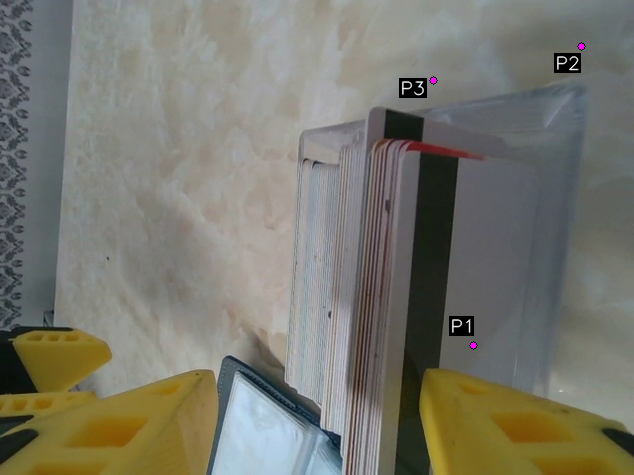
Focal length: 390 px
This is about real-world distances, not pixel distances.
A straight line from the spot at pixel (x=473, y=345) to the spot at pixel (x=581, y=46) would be 105 millimetres long.
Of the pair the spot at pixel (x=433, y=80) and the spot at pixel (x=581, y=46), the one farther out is the spot at pixel (x=433, y=80).
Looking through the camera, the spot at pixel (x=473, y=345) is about 107 millimetres away.
